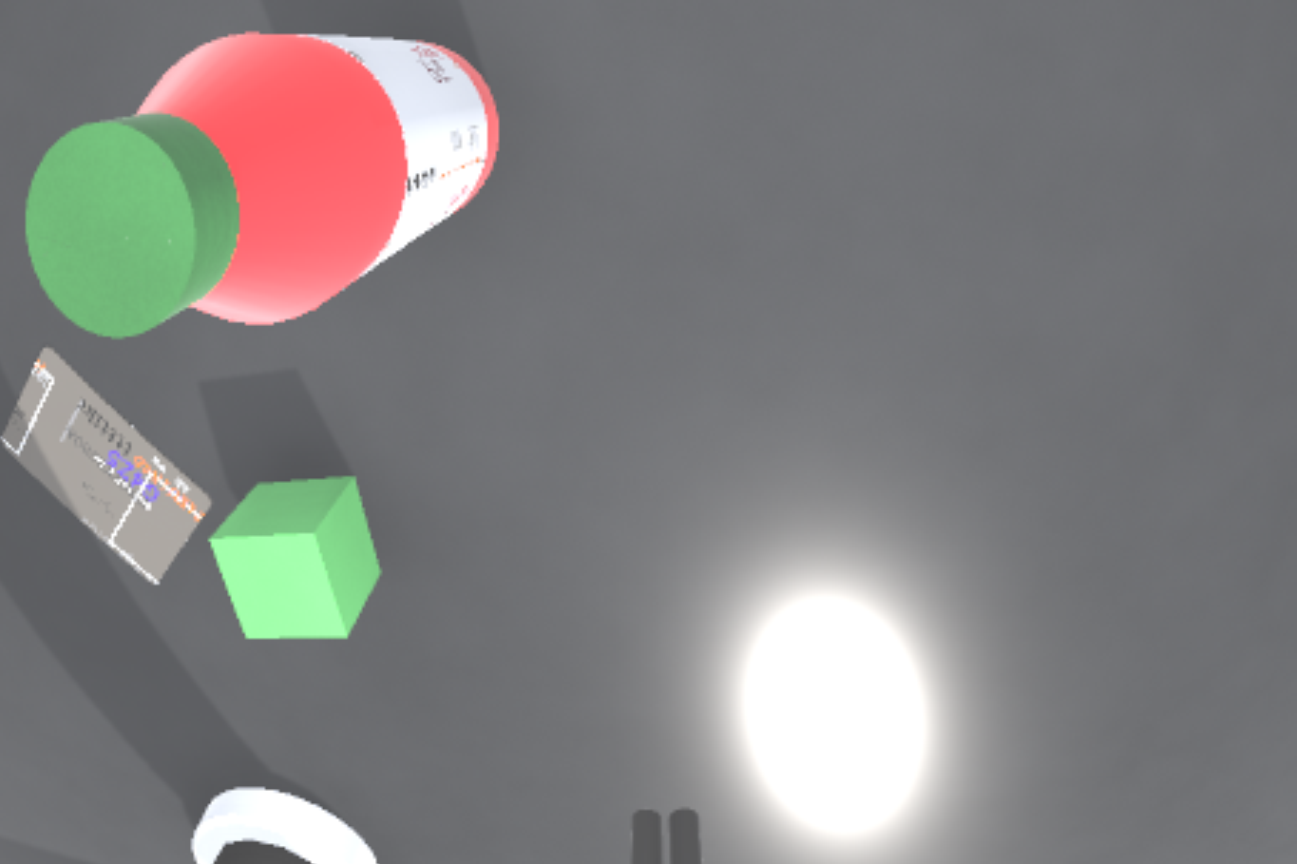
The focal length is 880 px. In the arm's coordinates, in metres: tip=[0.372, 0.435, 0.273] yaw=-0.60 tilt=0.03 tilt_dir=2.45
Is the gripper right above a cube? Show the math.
Cube: pixel (297, 560)
Going straight down, the gripper lands at: (675, 352)
Gap right in the picture: about -0.113 m
Gap up in the picture: about -0.049 m
Picture right, in the arm's axes = (cos(yaw), sin(yaw)) = (cos(-0.60), sin(-0.60)) = (0.825, -0.565)
Picture up, in the arm's axes = (-sin(yaw), cos(yaw)) = (0.565, 0.825)
Move = gap right * picture right + gap up * picture up = -0.113 * (0.825, -0.565) + (-0.049) * (0.565, 0.825) = (-0.121, 0.023) m
New position = tip + move = (0.372, 0.435) + (-0.121, 0.023) = (0.251, 0.458) m
Distance to move = sqrt((-0.121)^2 + 0.023^2) = 0.123 m
Lined up (within 0.02 m)? 0.123 >= 0.02, so no
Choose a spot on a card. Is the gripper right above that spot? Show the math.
Card: pixel (104, 469)
Going straight down, the gripper lands at: (675, 352)
Gap right in the picture: about -0.208 m
Gap up in the picture: about -0.037 m
Picture right, in the arm's axes = (cos(yaw), sin(yaw)) = (cos(-0.60), sin(-0.60)) = (0.825, -0.565)
Picture up, in the arm's axes = (-sin(yaw), cos(yaw)) = (0.565, 0.825)
Move = gap right * picture right + gap up * picture up = -0.208 * (0.825, -0.565) + (-0.037) * (0.565, 0.825) = (-0.193, 0.087) m
New position = tip + move = (0.372, 0.435) + (-0.193, 0.087) = (0.179, 0.522) m
Distance to move = sqrt((-0.193)^2 + 0.087^2) = 0.212 m
Lined up (within 0.02 m)? 0.212 >= 0.02, so no
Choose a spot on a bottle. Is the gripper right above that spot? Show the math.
Bottle: pixel (257, 181)
Going straight down, the gripper lands at: (675, 352)
Gap right in the picture: about -0.060 m
Gap up in the picture: about 0.069 m
Picture right, in the arm's axes = (cos(yaw), sin(yaw)) = (cos(-0.60), sin(-0.60)) = (0.825, -0.565)
Picture up, in the arm's axes = (-sin(yaw), cos(yaw)) = (0.565, 0.825)
Move = gap right * picture right + gap up * picture up = -0.060 * (0.825, -0.565) + 0.069 * (0.565, 0.825) = (-0.011, 0.091) m
New position = tip + move = (0.372, 0.435) + (-0.011, 0.091) = (0.361, 0.526) m
Distance to move = sqrt((-0.011)^2 + 0.091^2) = 0.092 m
Lined up (within 0.02 m)? 0.092 >= 0.02, so no
